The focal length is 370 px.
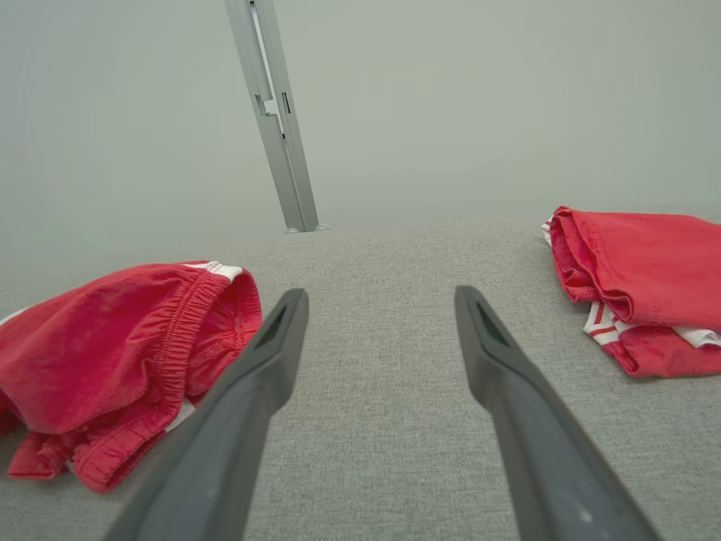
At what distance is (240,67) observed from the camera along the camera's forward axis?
0.640 m

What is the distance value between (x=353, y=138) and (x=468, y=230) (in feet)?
1.203

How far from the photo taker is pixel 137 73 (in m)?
0.660

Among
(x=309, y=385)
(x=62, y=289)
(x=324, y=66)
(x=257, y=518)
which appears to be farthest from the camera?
(x=324, y=66)

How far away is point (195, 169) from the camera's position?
748 millimetres

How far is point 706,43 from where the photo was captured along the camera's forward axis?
1.801 feet

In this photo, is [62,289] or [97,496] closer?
[97,496]

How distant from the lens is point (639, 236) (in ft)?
0.923

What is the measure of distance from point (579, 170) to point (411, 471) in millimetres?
677

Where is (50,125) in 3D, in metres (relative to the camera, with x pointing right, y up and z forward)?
(-0.624, 0.291, 0.727)

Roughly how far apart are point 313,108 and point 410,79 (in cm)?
17.8

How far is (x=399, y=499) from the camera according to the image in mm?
178

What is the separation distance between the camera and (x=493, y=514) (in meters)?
0.167

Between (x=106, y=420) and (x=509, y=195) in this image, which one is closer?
(x=106, y=420)

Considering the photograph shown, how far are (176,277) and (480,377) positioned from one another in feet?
0.623

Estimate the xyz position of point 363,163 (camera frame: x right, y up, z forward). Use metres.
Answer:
(0.006, 0.205, 0.708)

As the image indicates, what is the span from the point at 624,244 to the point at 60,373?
369mm

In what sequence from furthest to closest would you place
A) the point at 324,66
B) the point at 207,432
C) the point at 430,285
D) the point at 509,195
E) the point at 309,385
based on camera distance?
the point at 509,195 → the point at 324,66 → the point at 430,285 → the point at 309,385 → the point at 207,432

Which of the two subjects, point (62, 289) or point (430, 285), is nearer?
point (430, 285)

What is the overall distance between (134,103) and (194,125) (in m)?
0.117

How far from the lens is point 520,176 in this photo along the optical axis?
68.7cm

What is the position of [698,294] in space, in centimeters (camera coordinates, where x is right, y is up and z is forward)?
(21.3, -1.5, 22.2)

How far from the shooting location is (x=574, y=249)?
0.281 m
